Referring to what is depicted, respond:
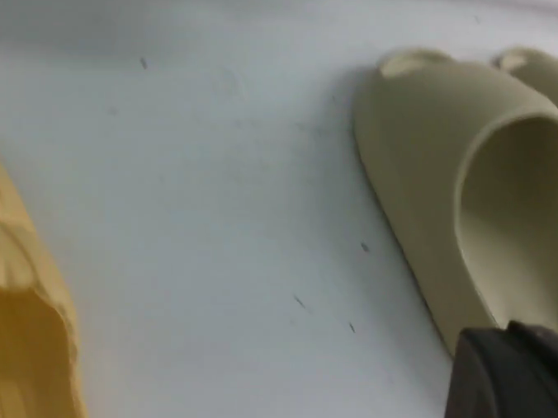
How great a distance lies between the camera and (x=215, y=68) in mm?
507

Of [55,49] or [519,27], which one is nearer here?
[55,49]

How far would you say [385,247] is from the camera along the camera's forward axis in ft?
1.523

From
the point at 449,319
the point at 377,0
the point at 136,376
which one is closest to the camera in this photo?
the point at 136,376

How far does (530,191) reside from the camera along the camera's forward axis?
0.468 m

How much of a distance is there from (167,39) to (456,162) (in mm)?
214

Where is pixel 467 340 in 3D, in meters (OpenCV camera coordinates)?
(0.028, 0.020, 0.114)

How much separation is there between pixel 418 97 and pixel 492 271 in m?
0.117

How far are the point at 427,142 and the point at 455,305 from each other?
0.099 meters

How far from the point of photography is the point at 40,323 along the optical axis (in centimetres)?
32.3

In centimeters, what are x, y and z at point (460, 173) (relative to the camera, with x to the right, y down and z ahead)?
(10.0, -2.0, 42.6)

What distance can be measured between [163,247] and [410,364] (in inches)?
5.91

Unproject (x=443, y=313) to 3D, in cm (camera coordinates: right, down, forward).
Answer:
(9.2, 5.9, 43.2)

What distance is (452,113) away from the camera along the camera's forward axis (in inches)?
17.80

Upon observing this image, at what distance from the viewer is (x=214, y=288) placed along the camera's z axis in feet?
1.325

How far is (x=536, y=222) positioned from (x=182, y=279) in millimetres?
218

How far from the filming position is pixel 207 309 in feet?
1.292

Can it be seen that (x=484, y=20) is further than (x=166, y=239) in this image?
Yes

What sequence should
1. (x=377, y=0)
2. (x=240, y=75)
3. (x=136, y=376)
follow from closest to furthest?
(x=136, y=376)
(x=240, y=75)
(x=377, y=0)

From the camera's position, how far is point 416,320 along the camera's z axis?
439 millimetres

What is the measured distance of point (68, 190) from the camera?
40.7cm

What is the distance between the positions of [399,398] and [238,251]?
11.7 cm

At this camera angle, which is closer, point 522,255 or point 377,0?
point 522,255
